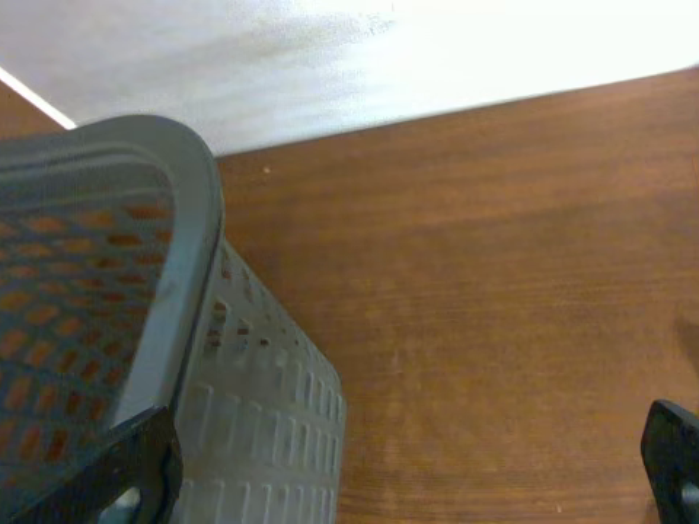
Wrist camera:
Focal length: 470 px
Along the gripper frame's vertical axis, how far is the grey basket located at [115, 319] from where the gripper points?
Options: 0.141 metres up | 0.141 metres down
0.141 metres down
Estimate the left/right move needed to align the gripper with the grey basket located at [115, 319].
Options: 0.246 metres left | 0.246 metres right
0.246 metres left
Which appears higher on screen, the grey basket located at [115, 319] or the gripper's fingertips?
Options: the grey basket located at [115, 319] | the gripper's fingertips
the grey basket located at [115, 319]
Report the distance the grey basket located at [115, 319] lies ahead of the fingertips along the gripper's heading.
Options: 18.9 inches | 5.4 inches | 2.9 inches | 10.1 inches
10.1 inches
